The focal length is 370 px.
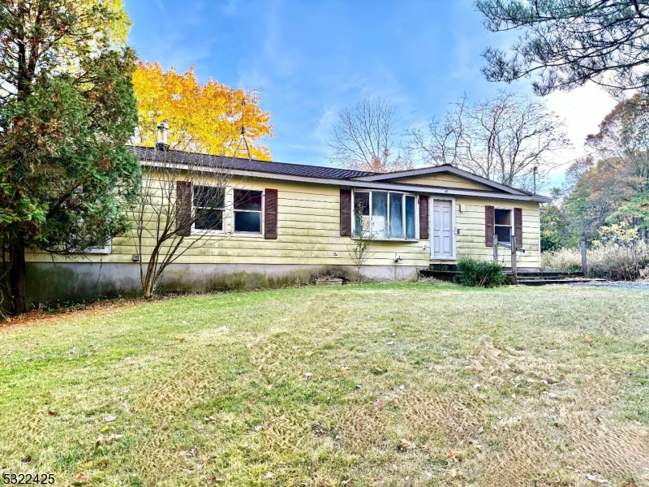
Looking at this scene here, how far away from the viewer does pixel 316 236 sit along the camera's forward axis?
31.9 ft

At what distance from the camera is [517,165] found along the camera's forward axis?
2186cm

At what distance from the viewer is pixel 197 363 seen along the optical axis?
3.25m

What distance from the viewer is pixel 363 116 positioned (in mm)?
23797

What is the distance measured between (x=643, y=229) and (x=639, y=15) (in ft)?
70.8

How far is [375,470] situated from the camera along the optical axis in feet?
6.37

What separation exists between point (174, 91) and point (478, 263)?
14.4 metres

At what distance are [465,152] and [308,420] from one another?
23403mm

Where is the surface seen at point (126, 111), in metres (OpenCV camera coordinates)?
(-3.62, -2.42, 6.70)

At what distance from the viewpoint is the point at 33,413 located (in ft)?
8.17

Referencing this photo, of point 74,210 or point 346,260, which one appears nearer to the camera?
point 74,210

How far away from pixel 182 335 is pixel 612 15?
6.28 metres

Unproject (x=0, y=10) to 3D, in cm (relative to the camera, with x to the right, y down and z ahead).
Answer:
(-511, -366, 575)

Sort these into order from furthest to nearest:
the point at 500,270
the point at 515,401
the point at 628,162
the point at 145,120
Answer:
the point at 628,162, the point at 145,120, the point at 500,270, the point at 515,401

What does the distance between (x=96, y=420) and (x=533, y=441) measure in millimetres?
2746

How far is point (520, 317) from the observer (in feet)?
15.6

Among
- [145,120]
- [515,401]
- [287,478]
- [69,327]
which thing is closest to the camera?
[287,478]

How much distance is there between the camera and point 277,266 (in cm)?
938

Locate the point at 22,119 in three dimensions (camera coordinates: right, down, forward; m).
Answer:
(-4.50, -1.84, 5.43)

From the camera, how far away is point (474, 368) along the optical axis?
10.2 ft

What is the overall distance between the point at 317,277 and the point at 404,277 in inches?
103

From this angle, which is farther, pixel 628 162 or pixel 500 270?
pixel 628 162

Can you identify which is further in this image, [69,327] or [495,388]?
[69,327]
